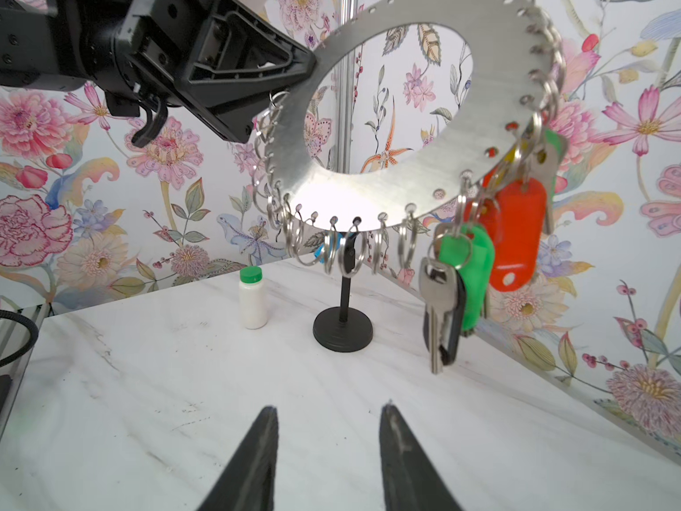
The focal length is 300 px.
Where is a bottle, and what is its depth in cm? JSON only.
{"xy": [253, 289], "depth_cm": 54.2}
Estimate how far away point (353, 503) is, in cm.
32.0
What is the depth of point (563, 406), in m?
0.436
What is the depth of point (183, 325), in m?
0.576
